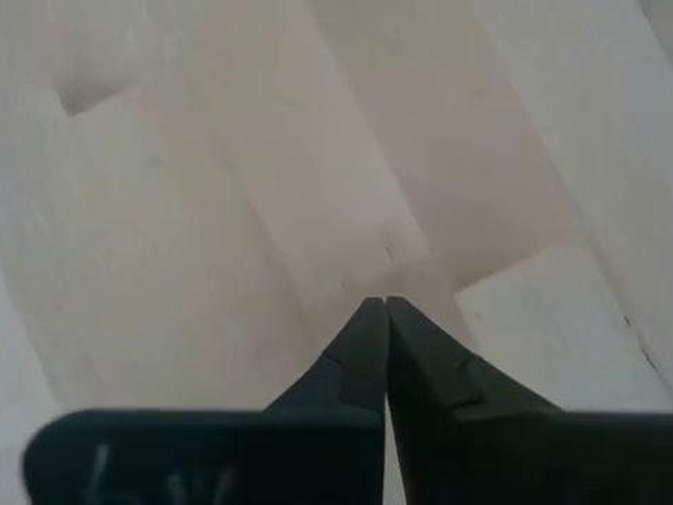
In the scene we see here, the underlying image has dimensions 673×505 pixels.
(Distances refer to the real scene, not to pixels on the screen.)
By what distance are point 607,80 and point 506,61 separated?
0.105 feet

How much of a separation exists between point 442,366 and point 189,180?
0.378 ft

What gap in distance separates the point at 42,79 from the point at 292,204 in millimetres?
103

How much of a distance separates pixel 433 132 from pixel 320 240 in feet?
0.167

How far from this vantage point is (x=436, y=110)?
0.148 metres

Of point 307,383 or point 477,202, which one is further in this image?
point 477,202

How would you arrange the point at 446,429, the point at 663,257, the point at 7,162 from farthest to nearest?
the point at 7,162 → the point at 663,257 → the point at 446,429

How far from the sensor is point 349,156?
0.150 meters

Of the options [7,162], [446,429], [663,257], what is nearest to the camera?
[446,429]

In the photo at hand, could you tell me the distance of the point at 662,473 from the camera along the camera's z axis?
35mm

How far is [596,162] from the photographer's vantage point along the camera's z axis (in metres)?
0.143

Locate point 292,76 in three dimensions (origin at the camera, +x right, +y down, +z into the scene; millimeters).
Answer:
(-15, -59, 154)

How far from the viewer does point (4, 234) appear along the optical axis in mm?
161

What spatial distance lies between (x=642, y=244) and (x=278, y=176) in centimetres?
11.8

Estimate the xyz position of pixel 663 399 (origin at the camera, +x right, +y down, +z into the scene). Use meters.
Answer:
(0.100, 0.045, 0.138)

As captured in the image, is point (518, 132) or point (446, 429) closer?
point (446, 429)

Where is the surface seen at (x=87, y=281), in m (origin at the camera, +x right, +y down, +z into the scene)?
(-0.087, 0.010, 0.158)

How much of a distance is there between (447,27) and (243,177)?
3.30 inches

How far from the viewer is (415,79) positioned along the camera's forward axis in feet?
0.490

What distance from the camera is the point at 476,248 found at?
5.71 inches

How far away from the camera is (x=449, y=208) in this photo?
14.7 centimetres

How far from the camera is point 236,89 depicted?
15.5cm
